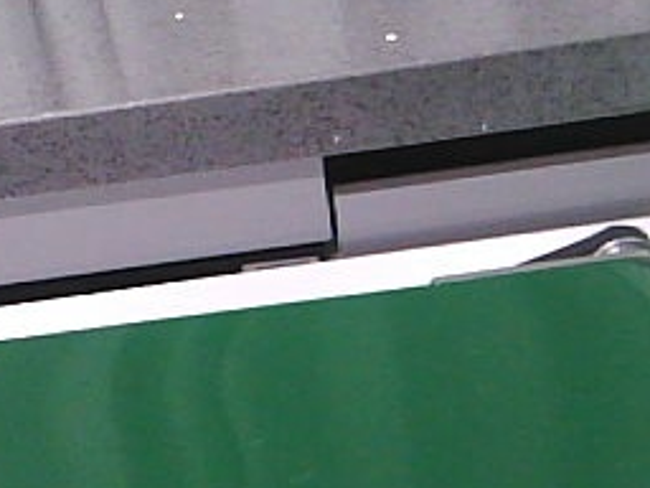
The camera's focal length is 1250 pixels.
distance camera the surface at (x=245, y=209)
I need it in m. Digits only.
0.619

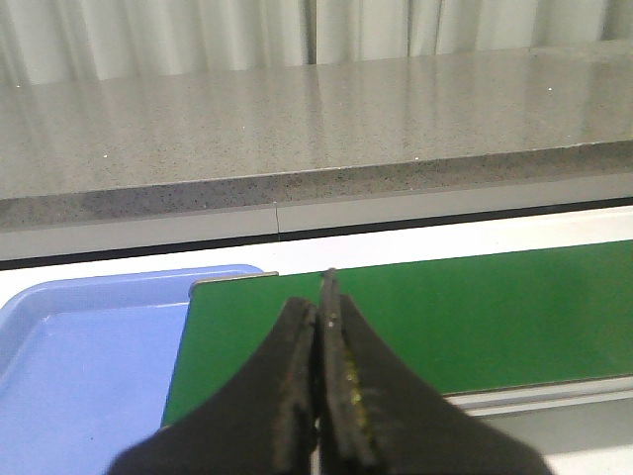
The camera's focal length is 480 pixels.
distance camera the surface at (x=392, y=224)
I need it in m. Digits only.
0.627

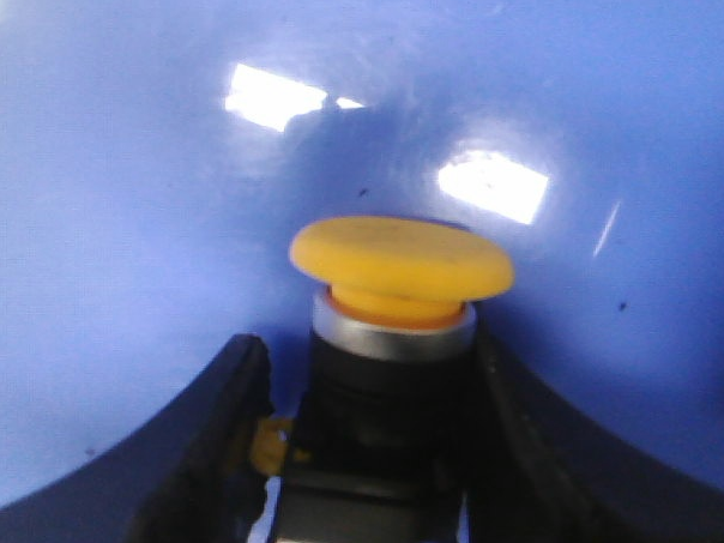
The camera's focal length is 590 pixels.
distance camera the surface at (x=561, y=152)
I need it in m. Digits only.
0.113

